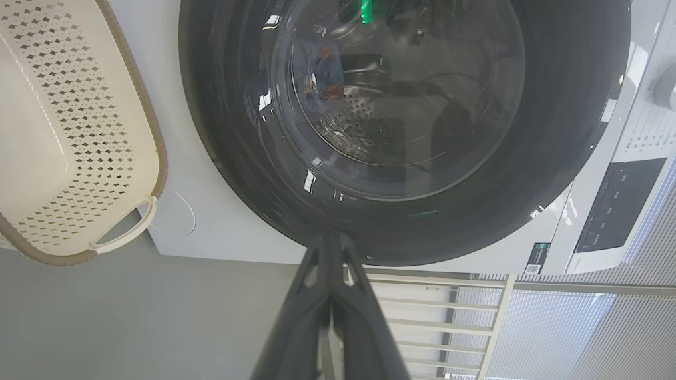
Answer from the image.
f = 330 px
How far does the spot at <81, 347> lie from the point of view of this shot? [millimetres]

It's about 464 millimetres away.

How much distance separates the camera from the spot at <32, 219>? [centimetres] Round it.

About 38 centimetres.

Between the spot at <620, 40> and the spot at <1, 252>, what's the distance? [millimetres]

Estimated: 687 millimetres.

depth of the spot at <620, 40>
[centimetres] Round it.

It's 28 centimetres away.

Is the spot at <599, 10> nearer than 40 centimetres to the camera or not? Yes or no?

Yes

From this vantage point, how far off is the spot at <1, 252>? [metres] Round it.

Its depth is about 0.36 metres.

